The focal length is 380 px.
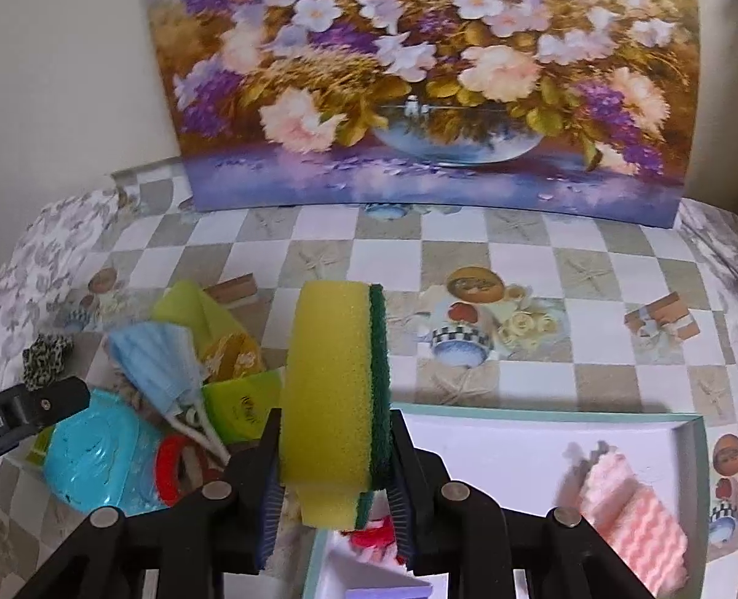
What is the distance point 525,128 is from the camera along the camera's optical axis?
32.0cm

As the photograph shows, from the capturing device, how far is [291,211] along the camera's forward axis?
1.342 ft

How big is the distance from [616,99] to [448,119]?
0.596 ft

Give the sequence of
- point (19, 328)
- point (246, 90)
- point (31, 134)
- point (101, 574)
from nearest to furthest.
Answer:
point (101, 574)
point (246, 90)
point (19, 328)
point (31, 134)

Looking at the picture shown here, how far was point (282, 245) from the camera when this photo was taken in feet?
1.248

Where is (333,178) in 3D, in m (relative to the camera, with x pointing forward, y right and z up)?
(0.385, -0.036, 0.129)

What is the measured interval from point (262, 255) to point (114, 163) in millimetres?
381

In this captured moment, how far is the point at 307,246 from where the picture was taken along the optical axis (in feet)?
1.230

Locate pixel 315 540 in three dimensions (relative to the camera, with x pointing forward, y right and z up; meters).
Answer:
(0.209, -0.031, -0.157)

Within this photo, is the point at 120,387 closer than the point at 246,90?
Yes

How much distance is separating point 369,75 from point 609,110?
242 mm

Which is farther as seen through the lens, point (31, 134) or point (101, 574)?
point (31, 134)

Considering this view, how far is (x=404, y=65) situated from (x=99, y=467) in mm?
402

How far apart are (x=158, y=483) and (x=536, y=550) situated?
23.7cm

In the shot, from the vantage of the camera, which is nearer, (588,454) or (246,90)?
(588,454)

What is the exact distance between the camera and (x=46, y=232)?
489 millimetres

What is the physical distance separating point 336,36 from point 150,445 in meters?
0.374

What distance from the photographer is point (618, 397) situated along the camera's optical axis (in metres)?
0.254

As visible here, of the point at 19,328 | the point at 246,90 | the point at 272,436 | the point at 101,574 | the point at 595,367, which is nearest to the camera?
the point at 101,574

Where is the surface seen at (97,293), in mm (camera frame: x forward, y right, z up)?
(377, -332, 11)

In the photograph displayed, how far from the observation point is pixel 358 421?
3.82 inches

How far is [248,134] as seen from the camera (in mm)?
361

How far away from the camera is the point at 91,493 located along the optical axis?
0.539 ft
